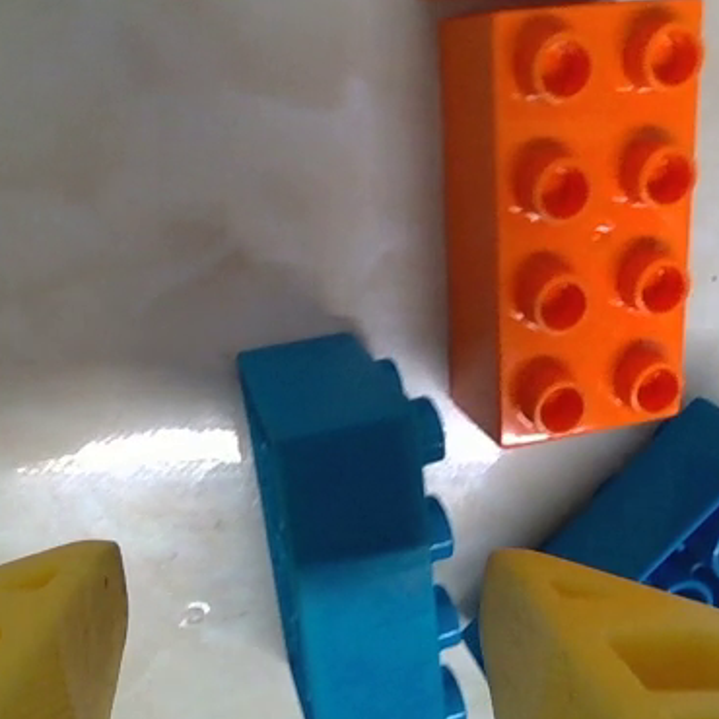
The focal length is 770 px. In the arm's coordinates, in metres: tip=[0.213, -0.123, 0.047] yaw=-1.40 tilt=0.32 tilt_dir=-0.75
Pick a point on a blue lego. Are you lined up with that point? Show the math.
Blue lego: at (358, 535)
Where the gripper would land: (298, 565)
Gap right in the picture ≈ 0.008 m
Gap up in the picture ≈ 0.003 m
Picture right, in the arm's axes = (cos(yaw), sin(yaw)) = (cos(-1.40), sin(-1.40)) = (0.170, -0.985)
Picture up, in the arm's axes = (-sin(yaw), cos(yaw)) = (0.985, 0.170)
Move = gap right · picture right + gap up · picture up = 0.008 · (0.170, -0.985) + 0.003 · (0.985, 0.170) = (0.004, -0.007) m
New position = tip + move = (0.213, -0.123) + (0.004, -0.007) = (0.217, -0.130) m
Distance to move = √(0.004² + (-0.007)²) = 0.008 m
Lined up (within 0.02 m)? 0.008 < 0.02, so yes
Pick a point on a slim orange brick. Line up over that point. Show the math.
Slim orange brick: at (570, 102)
Where the gripper would land: (298, 565)
Gap right in the picture ≈ 0.038 m
Gap up in the picture ≈ 0.057 m
Picture right, in the arm's axes = (cos(yaw), sin(yaw)) = (cos(-1.40), sin(-1.40)) = (0.170, -0.985)
Picture up, in the arm's axes = (-sin(yaw), cos(yaw)) = (0.985, 0.170)
Move = gap right · picture right + gap up · picture up = 0.038 · (0.170, -0.985) + 0.057 · (0.985, 0.170) = (0.063, -0.028) m
New position = tip + move = (0.213, -0.123) + (0.063, -0.028) = (0.276, -0.151) m
Distance to move = √(0.063² + (-0.028)²) = 0.069 m
Lined up to begin with (within 0.02 m)? 0.069 ≥ 0.02, so no
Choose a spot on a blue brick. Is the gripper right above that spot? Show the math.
Blue brick: at (712, 519)
Where the gripper would land: (298, 565)
Gap right in the picture ≈ 0.076 m
Gap up in the picture ≈ -0.012 m, after correcting for the viewing angle (in raw pixels, the point is above the landing spot)
Picture right, in the arm's axes = (cos(yaw), sin(yaw)) = (cos(-1.40), sin(-1.40)) = (0.170, -0.985)
Picture up, in the arm's axes = (-sin(yaw), cos(yaw)) = (0.985, 0.170)
Move = gap right · picture right + gap up · picture up = 0.076 · (0.170, -0.985) + (-0.012) · (0.985, 0.170) = (0.001, -0.077) m
New position = tip + move = (0.213, -0.123) + (0.001, -0.077) = (0.214, -0.200) m
Distance to move = √(0.001² + (-0.077)²) = 0.077 m
Lined up (within 0.02 m)? 0.077 ≥ 0.02, so no
